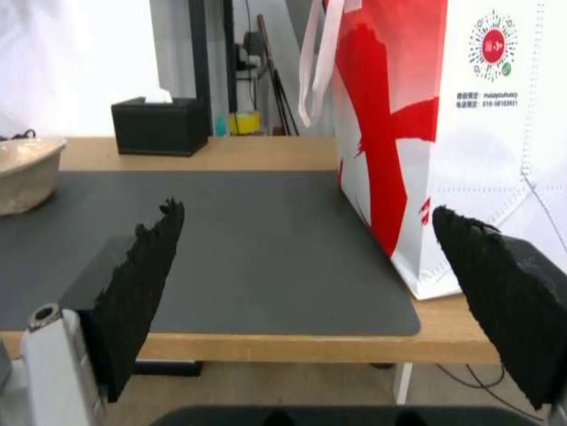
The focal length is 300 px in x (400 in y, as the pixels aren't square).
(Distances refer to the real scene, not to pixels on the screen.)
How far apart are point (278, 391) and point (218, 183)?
0.887m

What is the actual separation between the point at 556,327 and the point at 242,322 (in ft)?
0.886

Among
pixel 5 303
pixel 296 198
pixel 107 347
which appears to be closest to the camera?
pixel 107 347

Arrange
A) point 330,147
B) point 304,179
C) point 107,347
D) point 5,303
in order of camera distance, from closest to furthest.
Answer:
point 107,347 → point 5,303 → point 304,179 → point 330,147

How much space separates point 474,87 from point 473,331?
0.181m

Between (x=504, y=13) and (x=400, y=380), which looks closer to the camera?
(x=504, y=13)

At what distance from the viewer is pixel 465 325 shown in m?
0.303

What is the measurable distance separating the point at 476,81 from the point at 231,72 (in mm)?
1382

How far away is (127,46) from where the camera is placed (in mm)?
838

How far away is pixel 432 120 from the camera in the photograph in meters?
0.276

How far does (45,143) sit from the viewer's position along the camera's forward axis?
1.936 feet

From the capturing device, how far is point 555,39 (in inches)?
10.44

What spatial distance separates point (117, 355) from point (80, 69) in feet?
3.351

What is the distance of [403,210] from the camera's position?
31.7 centimetres

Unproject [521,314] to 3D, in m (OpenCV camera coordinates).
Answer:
(0.066, 0.021, 0.081)

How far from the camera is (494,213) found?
0.298 m

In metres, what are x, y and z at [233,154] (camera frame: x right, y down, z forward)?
(-0.126, -0.109, 0.741)

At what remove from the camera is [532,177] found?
290mm

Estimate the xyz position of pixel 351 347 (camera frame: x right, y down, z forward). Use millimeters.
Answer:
(69, 101, 295)

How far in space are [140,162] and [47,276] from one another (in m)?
0.367

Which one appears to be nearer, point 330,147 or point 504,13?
point 504,13

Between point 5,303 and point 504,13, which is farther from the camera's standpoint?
point 5,303

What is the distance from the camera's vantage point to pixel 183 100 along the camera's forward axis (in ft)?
2.524
